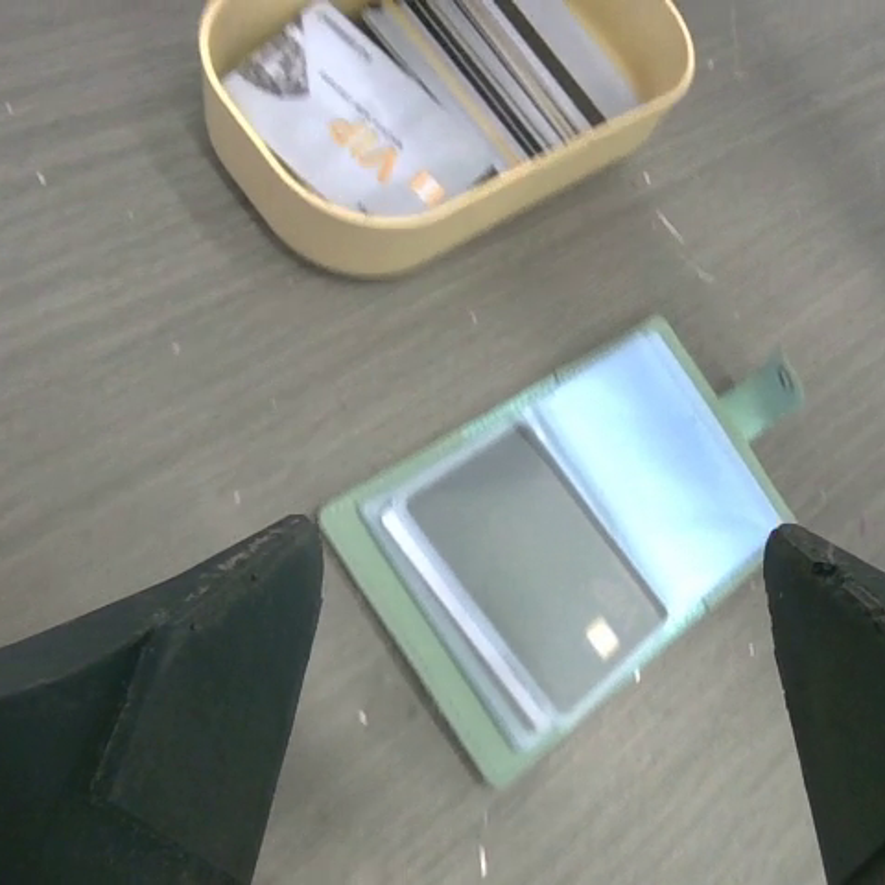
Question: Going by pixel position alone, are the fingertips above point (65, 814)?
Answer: Yep.

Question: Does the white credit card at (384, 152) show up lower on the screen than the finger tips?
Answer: Nope.

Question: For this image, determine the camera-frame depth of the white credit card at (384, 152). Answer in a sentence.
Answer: From where the picture was taken, the white credit card at (384, 152) is about 11.0 in away.

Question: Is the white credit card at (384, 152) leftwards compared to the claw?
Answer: Yep.

